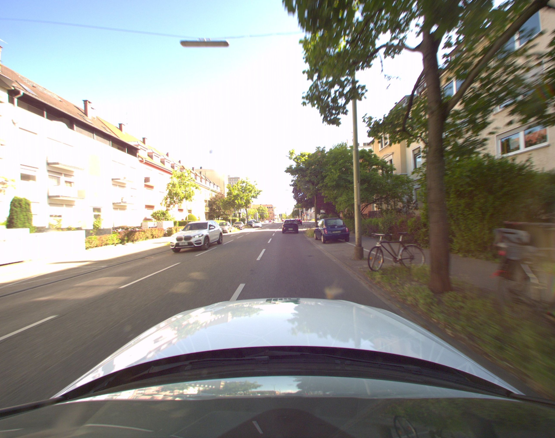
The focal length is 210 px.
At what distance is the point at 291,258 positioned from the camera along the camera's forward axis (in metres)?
8.14

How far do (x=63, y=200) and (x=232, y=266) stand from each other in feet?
71.2

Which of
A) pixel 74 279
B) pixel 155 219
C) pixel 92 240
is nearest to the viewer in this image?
pixel 74 279

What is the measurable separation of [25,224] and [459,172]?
21183mm

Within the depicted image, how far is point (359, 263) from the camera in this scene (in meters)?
6.91

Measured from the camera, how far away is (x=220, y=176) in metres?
69.6

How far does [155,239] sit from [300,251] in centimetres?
1564

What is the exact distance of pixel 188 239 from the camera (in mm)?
11251

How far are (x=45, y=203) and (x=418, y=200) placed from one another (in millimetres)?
26483

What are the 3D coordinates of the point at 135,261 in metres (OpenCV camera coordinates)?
(-6.31, 1.85, 9.48)

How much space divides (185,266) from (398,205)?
20.0 metres

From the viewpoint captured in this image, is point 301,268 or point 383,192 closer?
point 301,268

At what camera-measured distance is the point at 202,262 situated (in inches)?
307

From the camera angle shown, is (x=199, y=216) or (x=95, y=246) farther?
(x=199, y=216)

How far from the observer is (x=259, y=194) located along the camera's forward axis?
152 ft

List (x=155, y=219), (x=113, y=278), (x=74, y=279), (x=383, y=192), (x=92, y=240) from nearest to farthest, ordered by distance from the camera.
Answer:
(x=113, y=278), (x=74, y=279), (x=92, y=240), (x=383, y=192), (x=155, y=219)

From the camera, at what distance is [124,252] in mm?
12087

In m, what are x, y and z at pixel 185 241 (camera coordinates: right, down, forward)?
(-4.87, 1.19, 11.19)

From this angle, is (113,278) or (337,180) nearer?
(113,278)

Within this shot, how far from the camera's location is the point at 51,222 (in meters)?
17.9

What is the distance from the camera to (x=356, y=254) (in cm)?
770

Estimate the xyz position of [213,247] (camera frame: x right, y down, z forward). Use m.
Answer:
(-3.69, 1.65, 12.27)

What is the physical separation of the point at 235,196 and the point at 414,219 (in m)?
26.0
